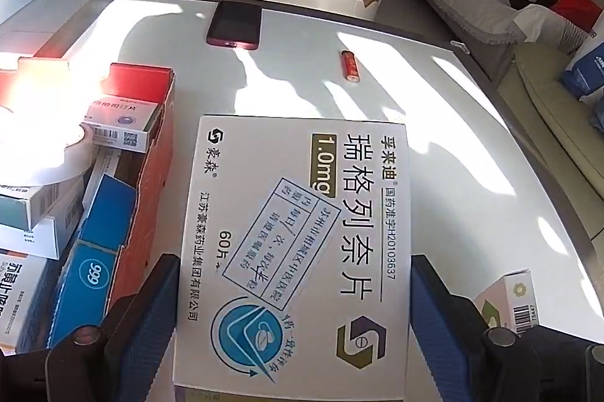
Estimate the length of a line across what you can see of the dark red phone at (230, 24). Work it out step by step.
True size: about 7.5 cm
Endpoints: (210, 22), (260, 27)
Size in the image = sqrt((260 - 210)^2 + (27 - 22)^2) = 50 px
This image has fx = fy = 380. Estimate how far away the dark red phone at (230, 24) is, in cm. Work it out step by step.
Depth = focal length * true size / size in the image = 380 * 7.5 / 50 = 57.0 cm
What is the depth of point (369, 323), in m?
0.098
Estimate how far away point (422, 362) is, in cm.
23.8
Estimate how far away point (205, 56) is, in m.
0.472
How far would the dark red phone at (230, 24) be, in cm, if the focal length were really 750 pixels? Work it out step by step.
Depth = focal length * true size / size in the image = 750 * 7.5 / 50 = 112.5 cm
